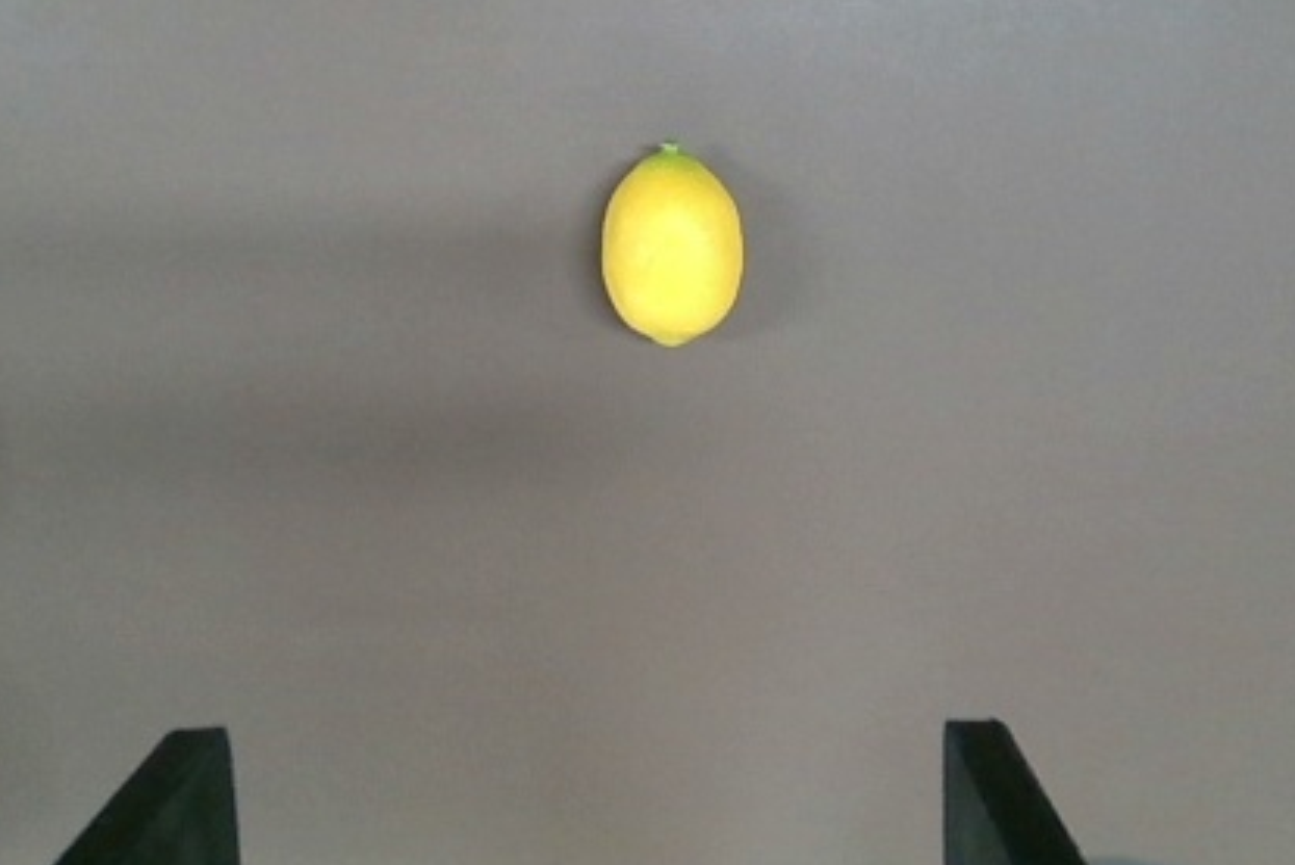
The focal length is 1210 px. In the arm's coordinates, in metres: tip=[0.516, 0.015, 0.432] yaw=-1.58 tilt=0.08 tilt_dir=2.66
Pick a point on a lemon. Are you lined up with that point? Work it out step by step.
Lemon: at (675, 251)
Where the gripper would land: (669, 285)
Offset right in the image ≈ 0.003 m
Offset up in the image ≈ 0.014 m
Image right, in the arm's axes = (cos(yaw), sin(yaw)) = (cos(-1.58), sin(-1.58)) = (-0.009, -1.000)
Image up, in the arm's axes = (-sin(yaw), cos(yaw)) = (1.000, -0.009)
Move = offset right × image right + offset up × image up = 0.003 × (-0.009, -1.000) + 0.014 × (1.000, -0.009) = (0.014, -0.003) m
Goal = tip + move = (0.516, 0.015) + (0.014, -0.003) = (0.530, 0.012) m
Length of the move = √(0.014² + (-0.003)²) = 0.014 m
Lined up (within 0.02 m)? 0.014 < 0.02, so yes
